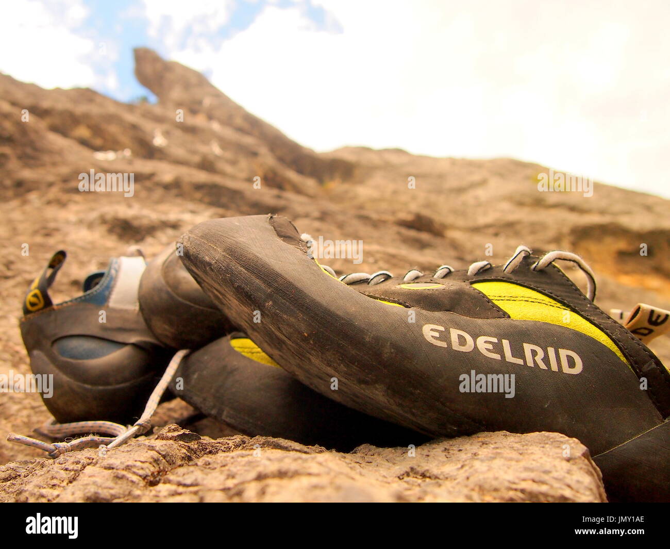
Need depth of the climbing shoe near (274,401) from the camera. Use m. The climbing shoe near (274,401) sits about 0.237 m away.
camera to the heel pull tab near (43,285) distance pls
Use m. Depth: 0.280 m.
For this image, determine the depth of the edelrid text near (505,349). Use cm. Close to 20.0 cm.
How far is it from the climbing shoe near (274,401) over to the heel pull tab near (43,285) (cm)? Roughly 16.2 cm.
